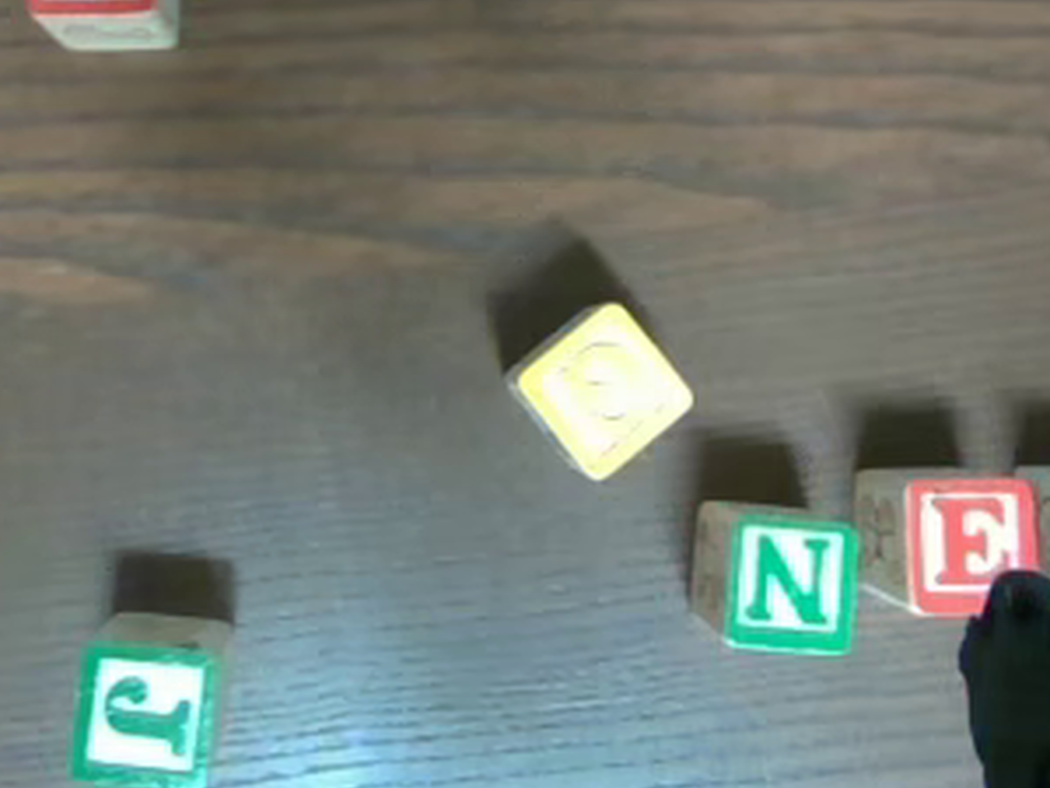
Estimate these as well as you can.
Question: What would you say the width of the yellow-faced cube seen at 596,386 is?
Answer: I'd put it at 1.2 inches.

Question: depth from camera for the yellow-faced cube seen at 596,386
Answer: Looks like 10.2 inches.

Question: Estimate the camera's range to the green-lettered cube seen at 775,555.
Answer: Approximately 10.2 inches.

